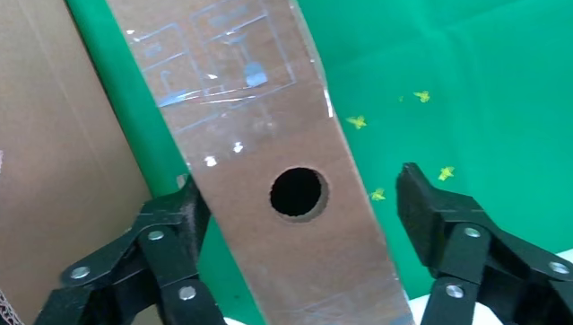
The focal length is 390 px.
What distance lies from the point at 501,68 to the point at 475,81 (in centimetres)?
2.5

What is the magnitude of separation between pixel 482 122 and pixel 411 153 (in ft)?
0.238

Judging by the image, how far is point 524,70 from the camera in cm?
35.8

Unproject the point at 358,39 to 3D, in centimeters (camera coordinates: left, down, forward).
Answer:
(-6.2, -10.7, 34.2)

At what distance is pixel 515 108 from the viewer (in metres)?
0.368

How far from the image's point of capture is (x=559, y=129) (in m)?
0.377

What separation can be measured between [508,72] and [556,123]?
7.4cm

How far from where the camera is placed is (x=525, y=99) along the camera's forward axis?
0.366m

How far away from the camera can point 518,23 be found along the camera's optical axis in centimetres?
34.5

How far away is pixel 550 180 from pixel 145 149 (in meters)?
0.398

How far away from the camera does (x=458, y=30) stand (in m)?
0.344

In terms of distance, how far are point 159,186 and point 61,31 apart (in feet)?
0.506

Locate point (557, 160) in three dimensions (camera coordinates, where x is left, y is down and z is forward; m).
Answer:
(-0.267, -0.002, 0.387)

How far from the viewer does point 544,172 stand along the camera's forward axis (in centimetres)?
39.0

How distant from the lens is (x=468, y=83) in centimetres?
35.9

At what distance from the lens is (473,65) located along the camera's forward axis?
1.162ft

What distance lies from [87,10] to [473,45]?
33.4 cm

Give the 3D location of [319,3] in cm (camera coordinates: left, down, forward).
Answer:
(-2.8, -13.5, 33.1)
